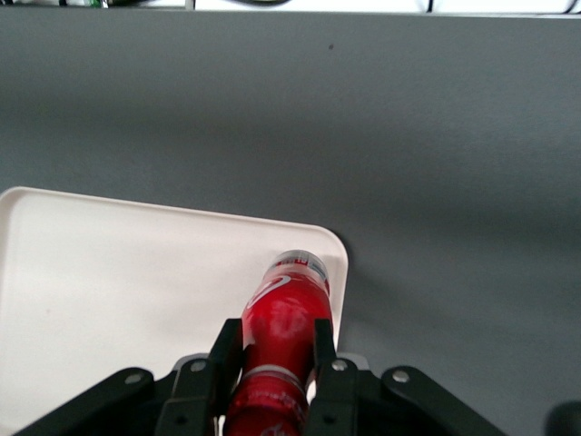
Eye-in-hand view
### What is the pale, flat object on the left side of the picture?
It looks like a shallow tray with rounded corners.

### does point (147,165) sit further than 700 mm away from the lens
no

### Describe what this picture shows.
A black gripper holds a red bottle over the edge of a white tray on a grey surface.

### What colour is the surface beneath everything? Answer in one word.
Grey

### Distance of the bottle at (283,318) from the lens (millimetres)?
150

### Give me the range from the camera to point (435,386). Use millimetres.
97

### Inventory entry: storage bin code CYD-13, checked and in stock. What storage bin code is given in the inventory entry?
Bin code CYD-13

